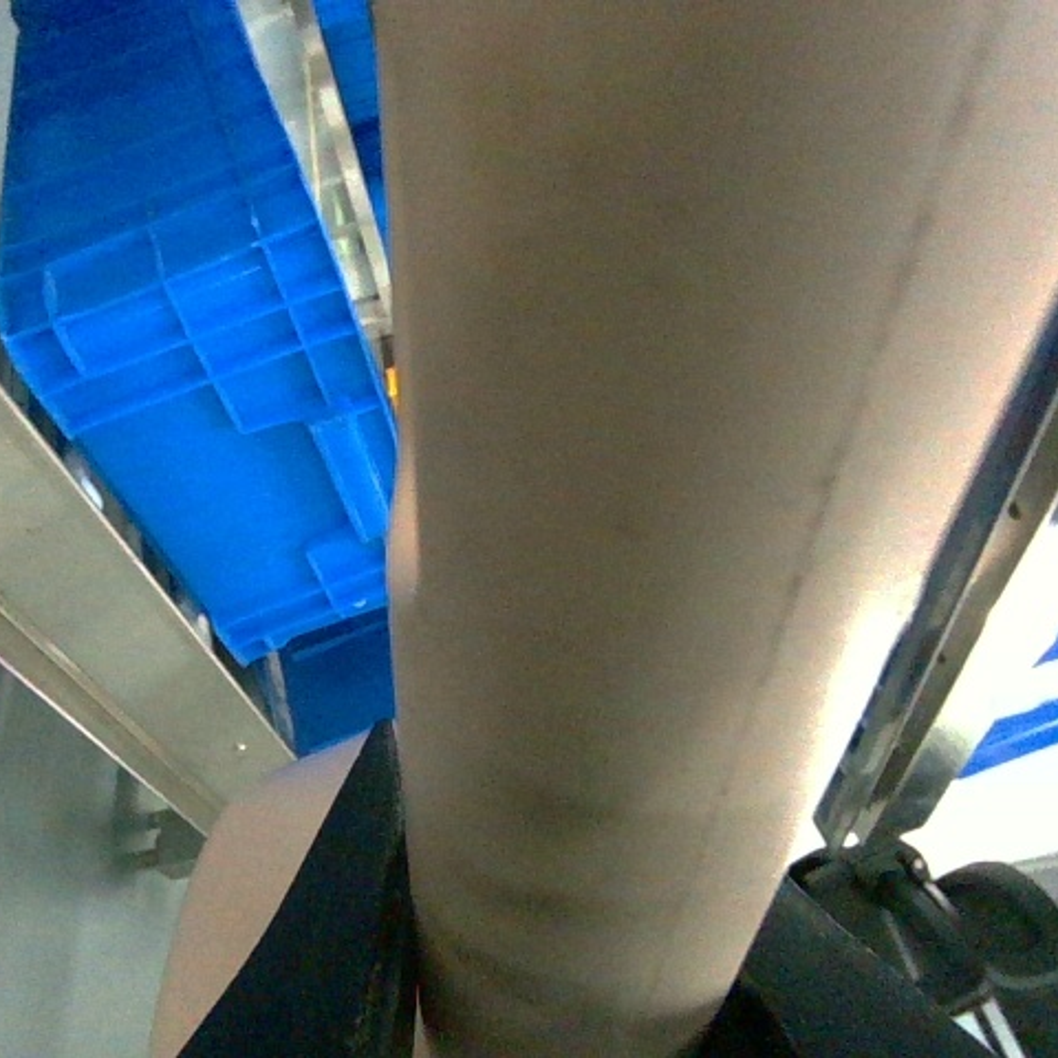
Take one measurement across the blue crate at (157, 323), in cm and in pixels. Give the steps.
Physical size ≈ 14.8 cm
Opposite edges: (22, 376), (330, 257)
Size in pixels = √((330 − 22)² + (376 − 257)²) = 330 px
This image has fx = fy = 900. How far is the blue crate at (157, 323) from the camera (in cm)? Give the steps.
Depth = focal length × physical size ÷ size in pixels = 900 × 14.8 ÷ 330 = 40.4 cm
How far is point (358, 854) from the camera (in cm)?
7.2
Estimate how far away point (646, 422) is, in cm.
4.4
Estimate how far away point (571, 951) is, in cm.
6.3
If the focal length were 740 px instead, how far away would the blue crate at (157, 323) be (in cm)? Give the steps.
Depth = focal length × physical size ÷ size in pixels = 740 × 14.8 ÷ 330 = 33.2 cm
